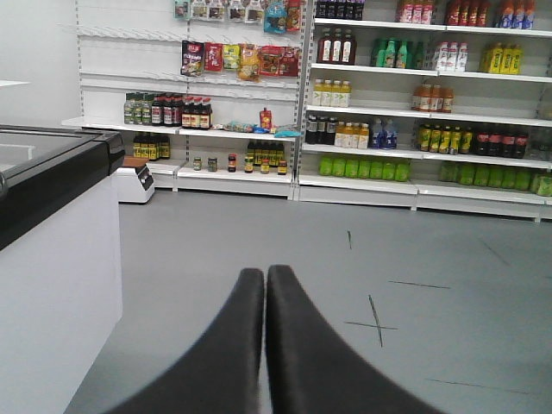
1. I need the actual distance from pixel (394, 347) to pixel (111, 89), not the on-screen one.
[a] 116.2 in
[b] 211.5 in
a
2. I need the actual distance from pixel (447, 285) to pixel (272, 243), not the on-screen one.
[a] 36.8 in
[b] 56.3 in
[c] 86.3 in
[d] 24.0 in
a
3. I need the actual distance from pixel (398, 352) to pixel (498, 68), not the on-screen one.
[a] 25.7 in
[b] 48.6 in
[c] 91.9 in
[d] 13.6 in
c
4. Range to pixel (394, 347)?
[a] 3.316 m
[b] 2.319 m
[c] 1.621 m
c
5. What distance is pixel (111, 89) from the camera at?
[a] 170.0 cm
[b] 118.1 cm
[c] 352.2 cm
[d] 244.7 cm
c
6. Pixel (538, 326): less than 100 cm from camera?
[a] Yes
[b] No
b
